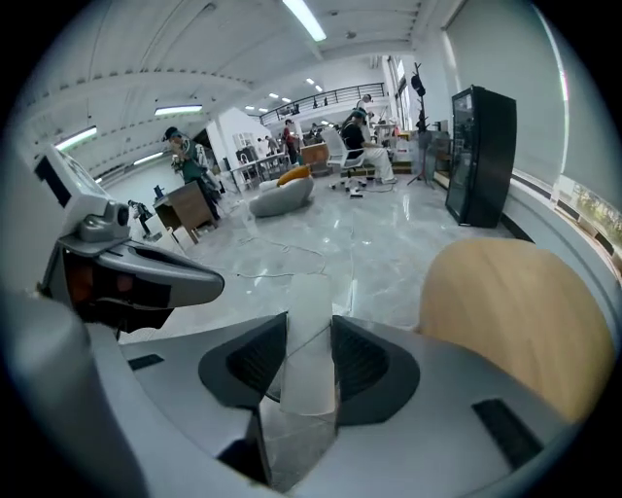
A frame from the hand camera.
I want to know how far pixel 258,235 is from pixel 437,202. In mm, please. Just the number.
1917

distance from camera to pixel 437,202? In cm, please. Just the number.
124.8

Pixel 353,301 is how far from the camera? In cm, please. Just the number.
64.9

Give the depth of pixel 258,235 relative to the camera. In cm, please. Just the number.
140.7

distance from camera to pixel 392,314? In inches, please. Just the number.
21.5

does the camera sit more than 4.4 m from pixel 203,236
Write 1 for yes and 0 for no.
0

